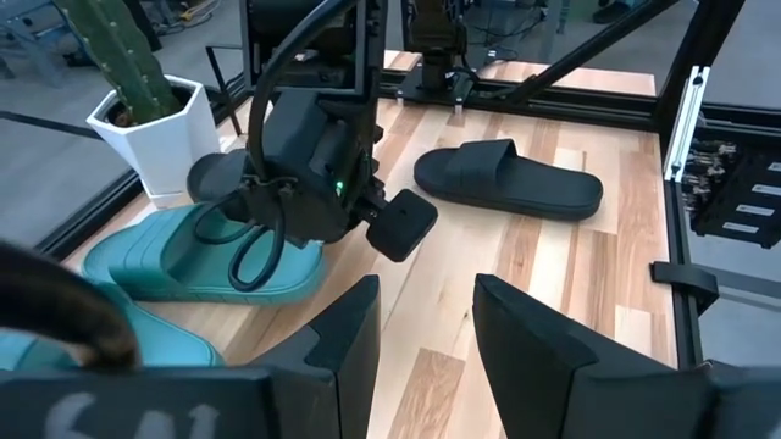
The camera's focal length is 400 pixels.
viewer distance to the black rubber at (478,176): 19.4 inches
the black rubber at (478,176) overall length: 9.4 inches
